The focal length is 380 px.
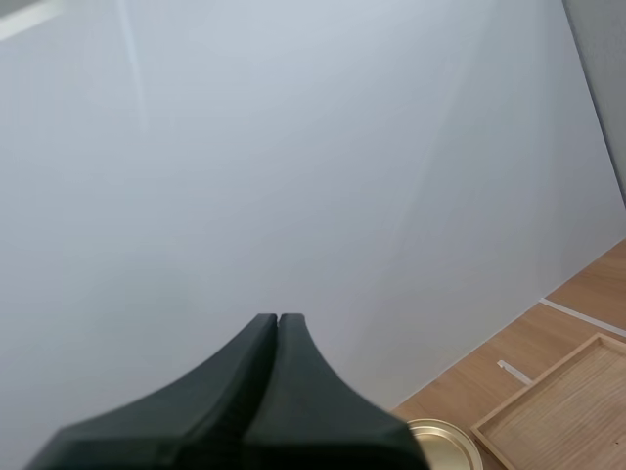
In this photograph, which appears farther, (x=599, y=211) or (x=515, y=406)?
(x=599, y=211)

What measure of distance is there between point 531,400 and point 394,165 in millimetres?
401

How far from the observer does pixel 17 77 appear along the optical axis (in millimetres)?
426

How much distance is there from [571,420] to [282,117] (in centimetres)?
56.3

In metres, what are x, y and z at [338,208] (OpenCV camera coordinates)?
(0.033, -0.034, 0.593)

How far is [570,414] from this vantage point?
1.662 ft

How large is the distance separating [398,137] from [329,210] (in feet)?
0.516

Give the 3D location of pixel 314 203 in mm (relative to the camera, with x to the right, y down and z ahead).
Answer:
(-5, -40, 579)

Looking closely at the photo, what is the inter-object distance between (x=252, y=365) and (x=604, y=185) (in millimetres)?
900

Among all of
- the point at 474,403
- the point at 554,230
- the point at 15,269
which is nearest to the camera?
the point at 15,269

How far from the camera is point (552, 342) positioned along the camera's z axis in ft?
2.036

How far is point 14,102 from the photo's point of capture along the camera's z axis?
43.2 cm

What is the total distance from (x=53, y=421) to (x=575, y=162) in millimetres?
973

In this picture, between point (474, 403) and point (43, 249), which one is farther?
point (474, 403)

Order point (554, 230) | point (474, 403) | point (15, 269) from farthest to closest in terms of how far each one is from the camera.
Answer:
point (554, 230) > point (474, 403) > point (15, 269)

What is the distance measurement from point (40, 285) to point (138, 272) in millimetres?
117

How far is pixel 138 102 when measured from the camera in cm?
47.2

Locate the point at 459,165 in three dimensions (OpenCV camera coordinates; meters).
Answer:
(0.239, -0.108, 0.643)

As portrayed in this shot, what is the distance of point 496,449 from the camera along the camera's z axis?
50.5 cm

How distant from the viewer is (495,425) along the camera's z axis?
0.546 metres

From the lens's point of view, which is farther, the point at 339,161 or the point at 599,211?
the point at 599,211

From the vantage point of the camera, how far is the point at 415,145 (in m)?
0.608

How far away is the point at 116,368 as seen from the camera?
547mm
